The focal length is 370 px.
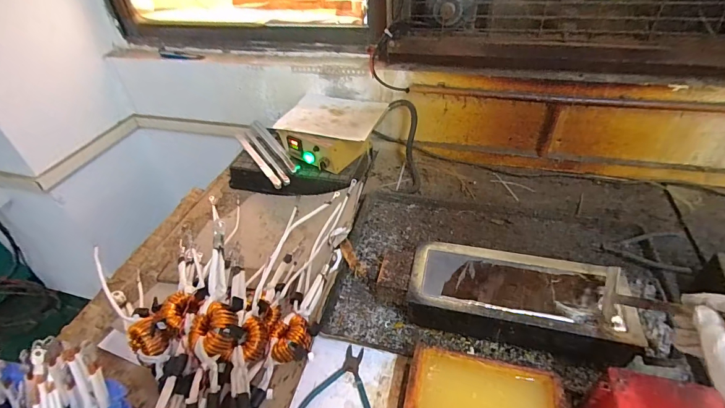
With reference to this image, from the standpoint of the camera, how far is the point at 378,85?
100.2 centimetres

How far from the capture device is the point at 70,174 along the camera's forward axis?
1.125 meters

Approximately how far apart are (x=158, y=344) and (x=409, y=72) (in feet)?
2.674

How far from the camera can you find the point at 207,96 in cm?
130.0

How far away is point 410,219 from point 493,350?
0.345 meters

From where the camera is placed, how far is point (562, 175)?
3.191ft

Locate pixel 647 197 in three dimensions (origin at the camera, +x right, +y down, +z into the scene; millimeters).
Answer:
(701, -16, 903)

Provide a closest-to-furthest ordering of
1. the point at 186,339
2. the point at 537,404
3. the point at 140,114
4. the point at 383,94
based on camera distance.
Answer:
the point at 537,404 → the point at 186,339 → the point at 383,94 → the point at 140,114

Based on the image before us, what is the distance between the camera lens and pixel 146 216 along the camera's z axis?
157.1cm

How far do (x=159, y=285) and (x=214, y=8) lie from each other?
0.812m

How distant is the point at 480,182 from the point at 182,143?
1.238 metres

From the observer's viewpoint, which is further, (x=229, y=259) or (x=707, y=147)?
(x=707, y=147)

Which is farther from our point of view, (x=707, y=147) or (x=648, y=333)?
(x=707, y=147)

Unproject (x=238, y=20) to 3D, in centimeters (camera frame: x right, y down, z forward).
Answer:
(-36.9, -54.5, 109.1)

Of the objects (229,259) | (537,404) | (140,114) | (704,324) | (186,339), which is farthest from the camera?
(140,114)

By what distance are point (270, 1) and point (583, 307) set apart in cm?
104.9

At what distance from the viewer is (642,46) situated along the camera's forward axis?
79.4cm

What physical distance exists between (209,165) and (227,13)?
2.715ft

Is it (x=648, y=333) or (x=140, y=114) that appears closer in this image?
(x=648, y=333)

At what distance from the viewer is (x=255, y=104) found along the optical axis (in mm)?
1165

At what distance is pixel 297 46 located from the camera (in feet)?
3.585

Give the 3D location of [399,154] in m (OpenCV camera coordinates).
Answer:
(0.109, -0.143, 1.067)

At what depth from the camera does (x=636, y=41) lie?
2.597 feet
